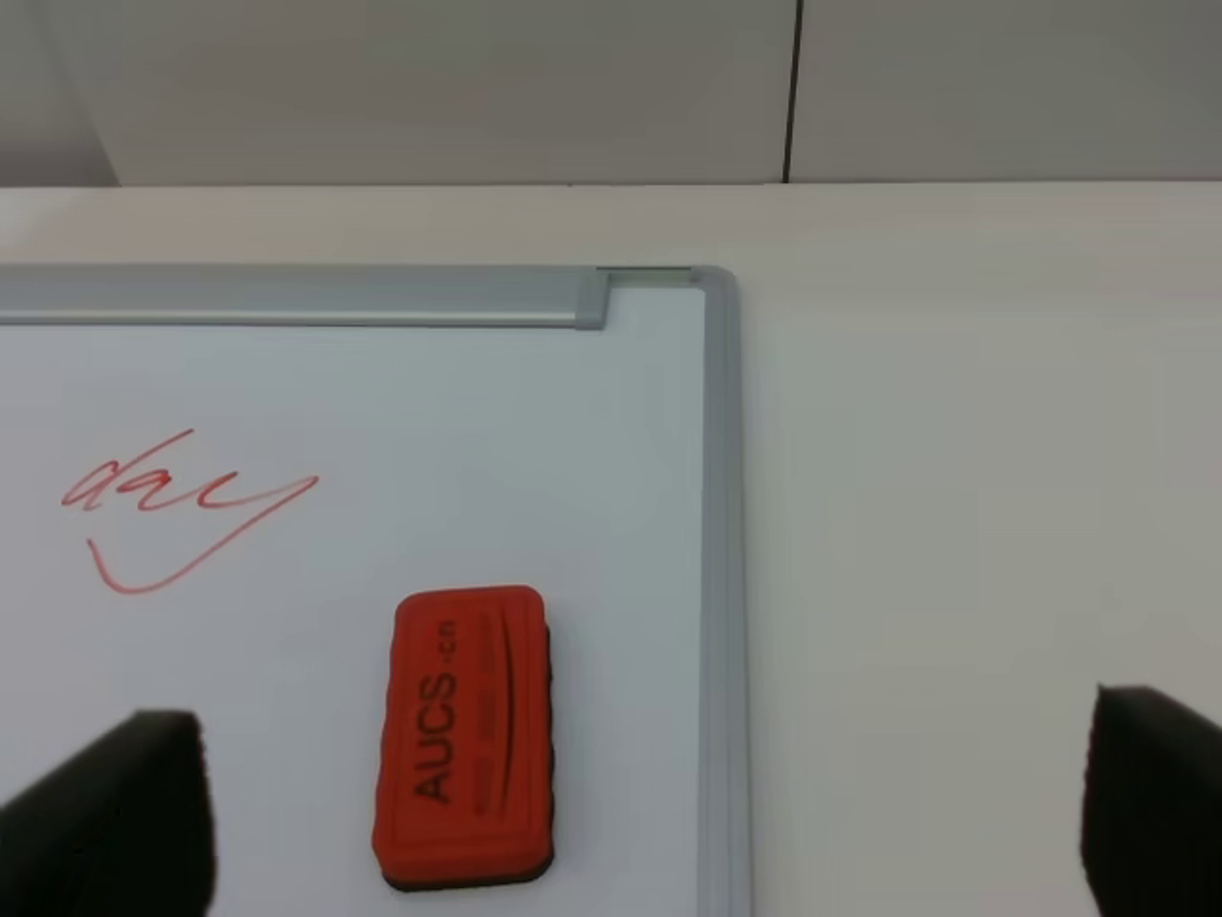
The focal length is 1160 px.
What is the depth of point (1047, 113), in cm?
61.0
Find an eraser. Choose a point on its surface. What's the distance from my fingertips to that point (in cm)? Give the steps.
Where the fingertips would meet: pixel (639, 749), depth ≈ 12.0 cm
Eraser: pixel (470, 736), depth ≈ 36.9 cm
Forward = object depth - fingertip depth = 36.9 - 12.0 = 24.9 cm
Right of the fingertips ≈ -4.8 cm
Down from the fingertips ≈ 5.8 cm
Straight-line distance = sqrt(forward^2 + right^2 + down^2) = sqrt(24.9^2 + (-4.8)^2 + 5.8^2) = 26.0 cm
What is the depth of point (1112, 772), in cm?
11.2
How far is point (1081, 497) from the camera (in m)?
0.469
